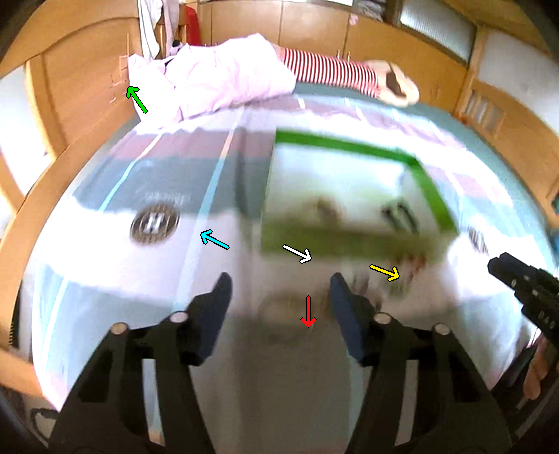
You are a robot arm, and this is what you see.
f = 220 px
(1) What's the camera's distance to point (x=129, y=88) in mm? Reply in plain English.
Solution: 427 millimetres from the camera.
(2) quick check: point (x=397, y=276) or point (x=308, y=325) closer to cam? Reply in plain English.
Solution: Looks like point (x=308, y=325).
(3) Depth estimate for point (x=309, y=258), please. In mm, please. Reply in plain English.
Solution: Around 267 millimetres.
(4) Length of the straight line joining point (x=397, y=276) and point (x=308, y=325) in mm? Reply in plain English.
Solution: Just about 144 millimetres.
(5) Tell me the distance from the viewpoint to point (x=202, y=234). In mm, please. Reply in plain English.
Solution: I'd say 279 millimetres.
